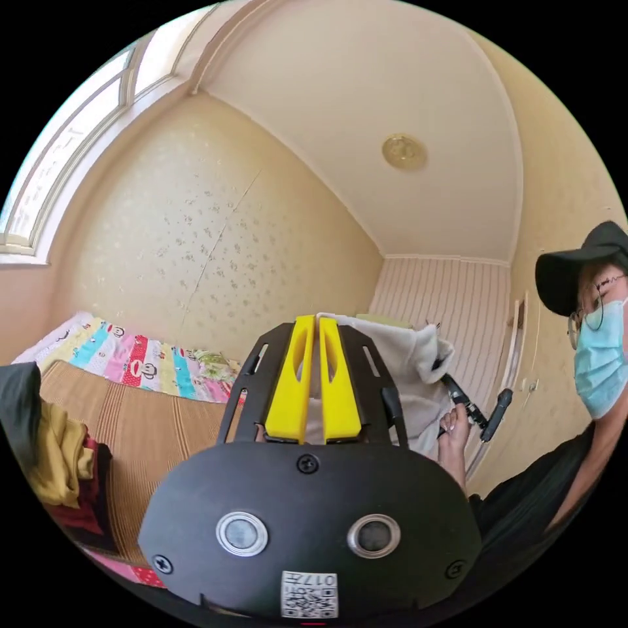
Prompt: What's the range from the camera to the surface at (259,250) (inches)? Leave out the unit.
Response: 64

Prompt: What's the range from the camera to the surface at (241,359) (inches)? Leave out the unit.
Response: 66

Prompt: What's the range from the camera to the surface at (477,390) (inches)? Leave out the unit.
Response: 63

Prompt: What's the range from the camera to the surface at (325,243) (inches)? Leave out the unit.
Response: 80

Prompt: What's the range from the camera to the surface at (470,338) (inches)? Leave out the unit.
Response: 71

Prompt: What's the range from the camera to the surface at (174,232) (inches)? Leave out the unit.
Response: 45

